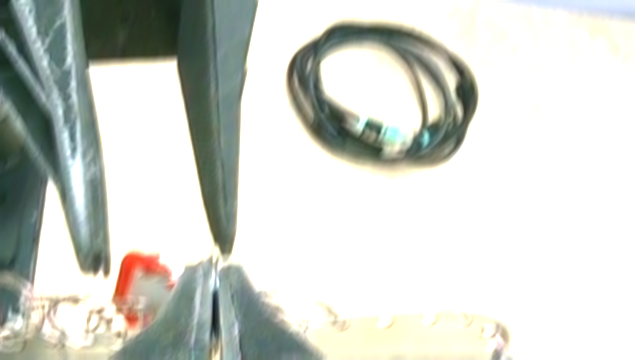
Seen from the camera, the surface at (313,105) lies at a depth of 596 mm.
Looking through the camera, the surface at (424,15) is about 748 mm away.
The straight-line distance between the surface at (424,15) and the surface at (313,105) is 222 mm.
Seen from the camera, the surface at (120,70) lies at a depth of 583 mm.
